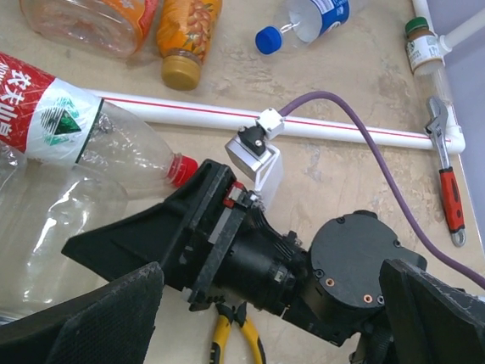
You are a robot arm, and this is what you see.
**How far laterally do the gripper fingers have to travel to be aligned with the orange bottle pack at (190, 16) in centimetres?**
Maybe 10.3 cm to the left.

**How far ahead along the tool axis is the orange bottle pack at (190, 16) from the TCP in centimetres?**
31.5 cm.

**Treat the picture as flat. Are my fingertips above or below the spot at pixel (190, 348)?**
In the picture, the fingertips are above the spot at pixel (190, 348).

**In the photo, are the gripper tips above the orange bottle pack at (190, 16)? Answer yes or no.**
No.

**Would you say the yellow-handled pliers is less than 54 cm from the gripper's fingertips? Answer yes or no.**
Yes

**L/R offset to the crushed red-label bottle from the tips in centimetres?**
That's 19.9 cm to the left.

